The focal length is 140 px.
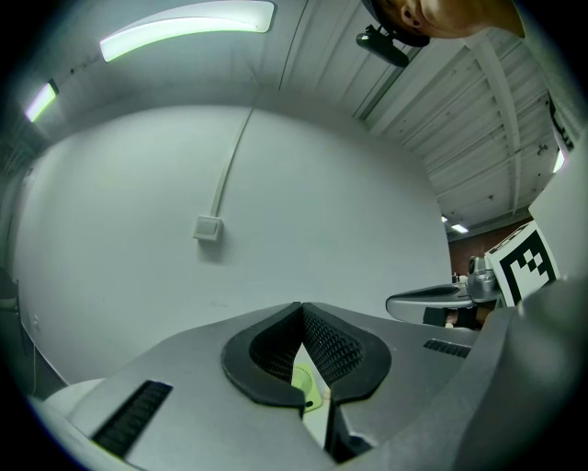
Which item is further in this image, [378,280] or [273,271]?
[378,280]

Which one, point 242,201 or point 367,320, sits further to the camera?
point 242,201

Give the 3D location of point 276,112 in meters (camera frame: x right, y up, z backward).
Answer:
(-0.138, 0.798, -0.726)

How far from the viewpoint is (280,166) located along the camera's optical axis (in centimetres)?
62.2

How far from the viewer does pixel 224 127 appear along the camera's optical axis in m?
0.591

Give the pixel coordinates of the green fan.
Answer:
(308, 385)

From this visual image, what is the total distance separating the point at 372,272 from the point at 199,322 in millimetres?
768

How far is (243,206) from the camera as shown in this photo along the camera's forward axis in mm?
528

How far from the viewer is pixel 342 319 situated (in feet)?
0.254

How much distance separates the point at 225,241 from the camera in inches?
18.76

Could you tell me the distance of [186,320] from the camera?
365 millimetres

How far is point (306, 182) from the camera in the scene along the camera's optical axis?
641 millimetres

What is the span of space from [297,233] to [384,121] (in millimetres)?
1243

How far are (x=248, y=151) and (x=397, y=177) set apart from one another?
1.098 m

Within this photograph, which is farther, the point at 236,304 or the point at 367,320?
the point at 236,304

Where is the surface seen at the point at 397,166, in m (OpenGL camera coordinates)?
(0.869, 0.596, -0.986)

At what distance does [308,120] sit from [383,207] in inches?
29.87

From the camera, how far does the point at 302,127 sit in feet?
2.456
